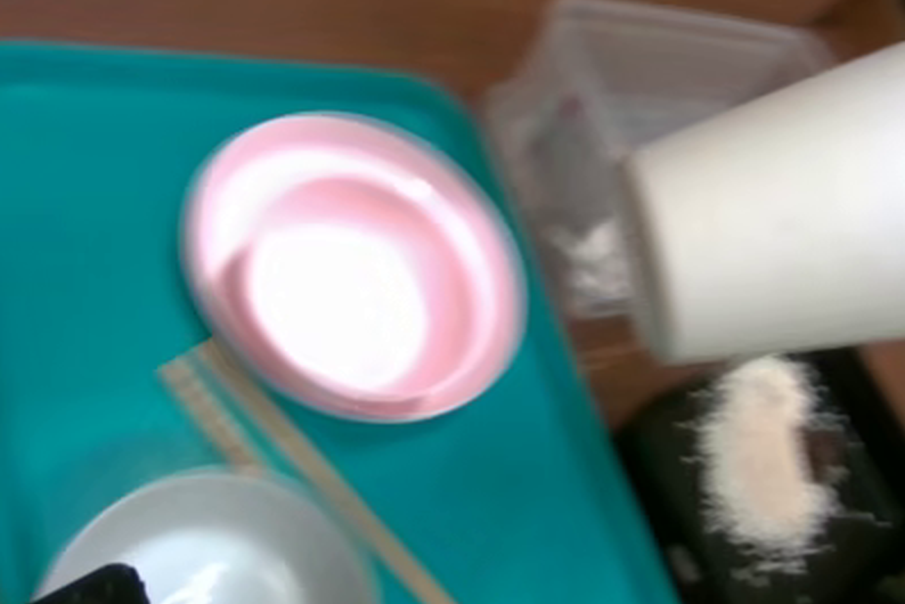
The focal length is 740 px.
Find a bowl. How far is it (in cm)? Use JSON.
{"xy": [354, 272], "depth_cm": 40.4}
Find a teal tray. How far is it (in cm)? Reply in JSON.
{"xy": [64, 133], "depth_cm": 35.6}
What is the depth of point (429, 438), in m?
0.393
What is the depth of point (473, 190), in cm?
48.9
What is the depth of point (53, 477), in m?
0.294
